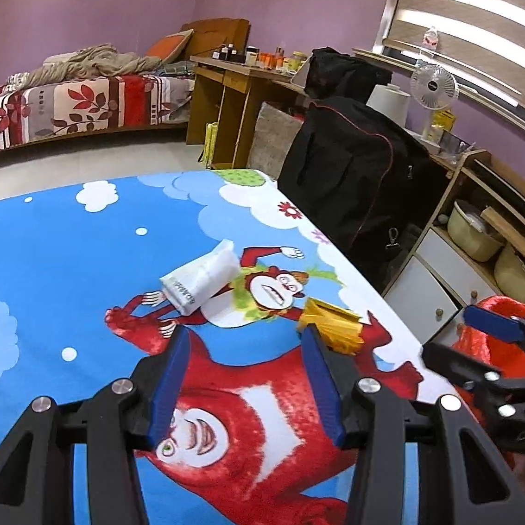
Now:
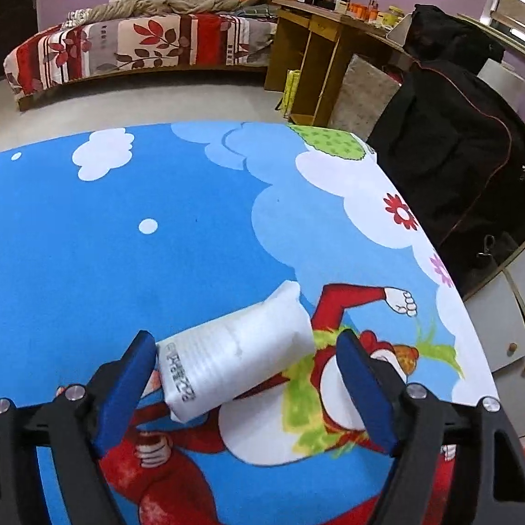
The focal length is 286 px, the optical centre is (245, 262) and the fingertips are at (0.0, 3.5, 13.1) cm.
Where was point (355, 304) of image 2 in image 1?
[263, 255]
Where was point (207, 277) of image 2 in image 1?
[179, 251]
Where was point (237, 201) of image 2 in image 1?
[188, 215]
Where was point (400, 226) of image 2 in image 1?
[289, 217]
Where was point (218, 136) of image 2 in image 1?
[169, 181]
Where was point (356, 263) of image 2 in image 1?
[262, 238]
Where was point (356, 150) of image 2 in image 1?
[258, 180]
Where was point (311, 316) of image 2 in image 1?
[239, 260]
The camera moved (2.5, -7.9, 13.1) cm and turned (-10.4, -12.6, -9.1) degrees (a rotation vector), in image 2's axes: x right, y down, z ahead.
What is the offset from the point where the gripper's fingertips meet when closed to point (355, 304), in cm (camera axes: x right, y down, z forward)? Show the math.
Same point in image 1: (263, 255)
Lens distortion: small
With the camera's turn undone = (263, 255) rotated by (10.4, 12.6, 9.1) degrees = (334, 209)
Disparity in y = 209 - 304 = -95 px
Pixels from centre = 209 - 262 = -53 px
Depth = (focal length · move down - pixels from centre · move ahead) / disparity = (286 · (-7.9) - (-53) · 13.1) / (-95) = (-2259.4 - (-694.3)) / (-95) = -1565.1 / (-95) = 16.5 cm
Right of the camera ≈ 6.7 cm
Down from the camera ≈ 2.6 cm
Offset = (right, down, depth) - fingertips = (6.7, 2.6, 16.5) - (0.0, 3.5, 13.1) = (6.7, -0.9, 3.4) cm
Is that point where the fingertips would close? no
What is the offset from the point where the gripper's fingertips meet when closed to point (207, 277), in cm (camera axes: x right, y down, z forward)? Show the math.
Same point in image 1: (179, 251)
Lens distortion: small
With the camera's turn undone = (179, 251) rotated by (10.4, 12.6, 9.1) degrees = (249, 194)
Disparity in y = 194 - 277 = -83 px
Pixels from centre = 194 - 262 = -68 px
Depth = (focal length · move down - pixels from centre · move ahead) / disparity = (286 · (-7.9) - (-68) · 13.1) / (-83) = (-2259.4 - (-890.8)) / (-83) = -1368.6 / (-83) = 16.5 cm
Right of the camera = (x - centre x) · depth / focal length = (207 - 245) · 16.5 / 286 = -2.2 cm
Down from the camera = (y - centre y) · depth / focal length = (277 - 262) · 16.5 / 286 = 0.9 cm
Offset = (right, down, depth) - fingertips = (-2.2, 0.9, 16.5) - (0.0, 3.5, 13.1) = (-2.2, -2.6, 3.4) cm
Is that point where the fingertips would close? no
